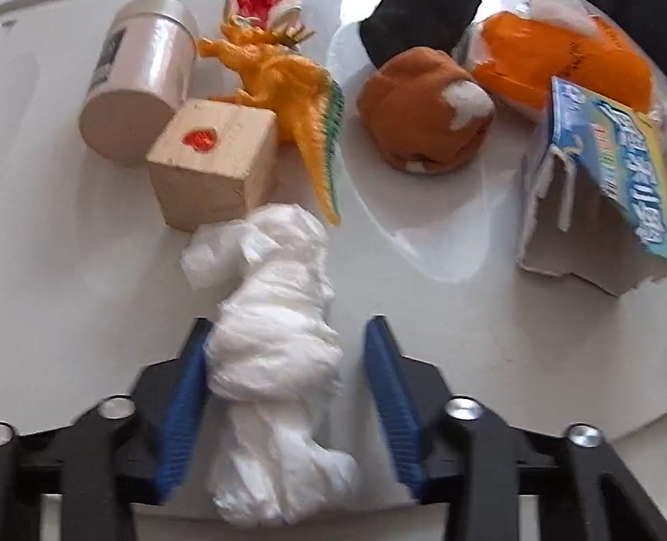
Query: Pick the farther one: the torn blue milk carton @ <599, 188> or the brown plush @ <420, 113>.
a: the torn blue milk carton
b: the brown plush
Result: b
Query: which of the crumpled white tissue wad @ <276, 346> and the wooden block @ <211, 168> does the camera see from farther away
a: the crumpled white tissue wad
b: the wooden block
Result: b
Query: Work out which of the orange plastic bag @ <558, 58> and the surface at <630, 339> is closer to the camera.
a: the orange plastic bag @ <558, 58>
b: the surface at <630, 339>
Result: b
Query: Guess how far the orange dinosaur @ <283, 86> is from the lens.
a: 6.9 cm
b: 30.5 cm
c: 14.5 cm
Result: c
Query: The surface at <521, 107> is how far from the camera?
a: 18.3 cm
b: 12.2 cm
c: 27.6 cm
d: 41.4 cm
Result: a
